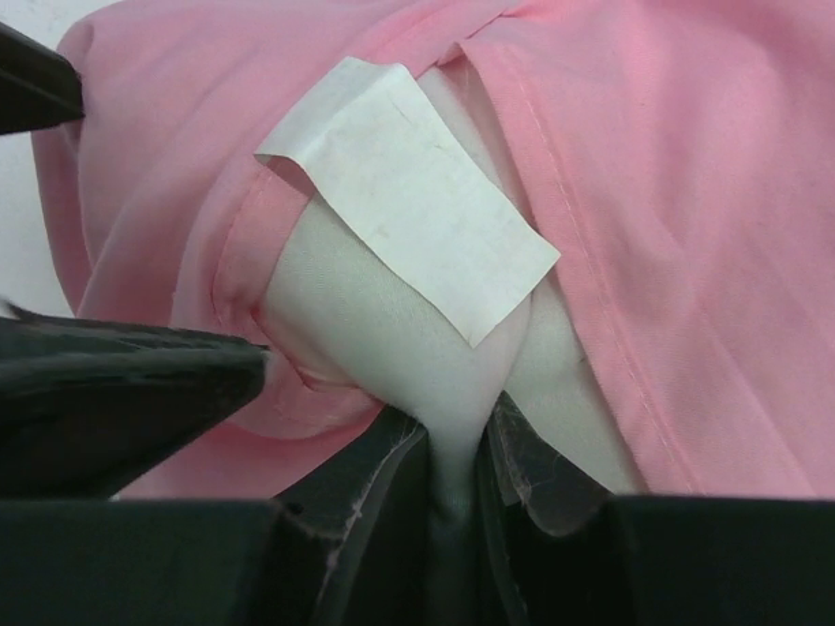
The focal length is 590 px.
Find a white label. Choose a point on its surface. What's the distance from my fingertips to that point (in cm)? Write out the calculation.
Where the fingertips would meet: pixel (451, 399), depth: about 14.9 cm
White label: pixel (360, 132), depth: about 10.9 cm
Ahead = object depth - fingertip depth = 10.9 - 14.9 = -4.0 cm
Right of the fingertips: about -1.6 cm
Down from the fingertips: about -5.4 cm
Distance = sqrt(ahead^2 + right^2 + down^2) = sqrt((-4.0)^2 + (-1.6)^2 + (-5.4)^2) = 6.9 cm
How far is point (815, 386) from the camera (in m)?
0.12
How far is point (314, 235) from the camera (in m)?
0.12
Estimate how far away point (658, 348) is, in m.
0.13
